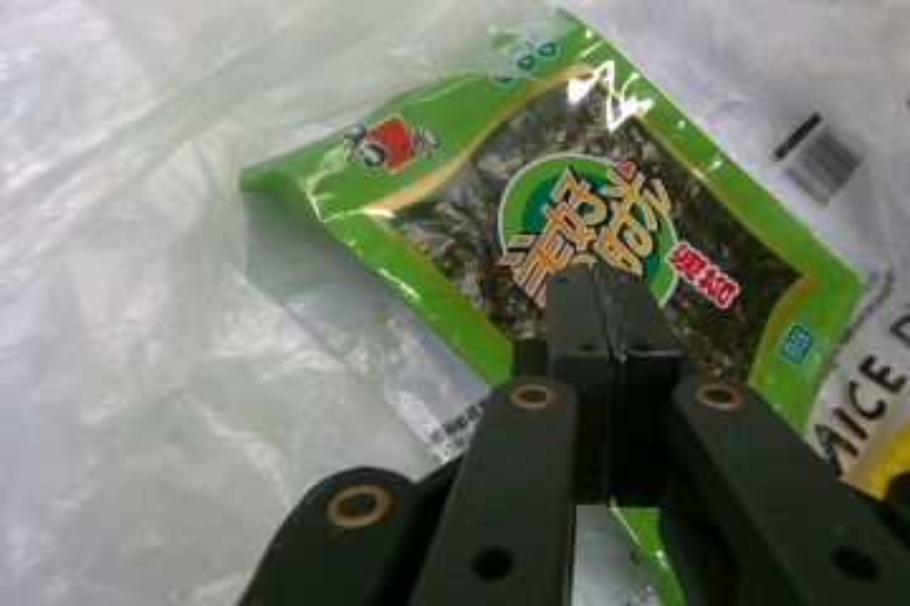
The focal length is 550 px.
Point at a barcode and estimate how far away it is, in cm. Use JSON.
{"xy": [820, 160], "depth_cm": 20.3}
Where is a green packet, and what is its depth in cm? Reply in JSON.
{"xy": [514, 175], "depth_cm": 14.1}
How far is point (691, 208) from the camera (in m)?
0.154
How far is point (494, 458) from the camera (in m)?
0.060
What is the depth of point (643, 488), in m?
0.083
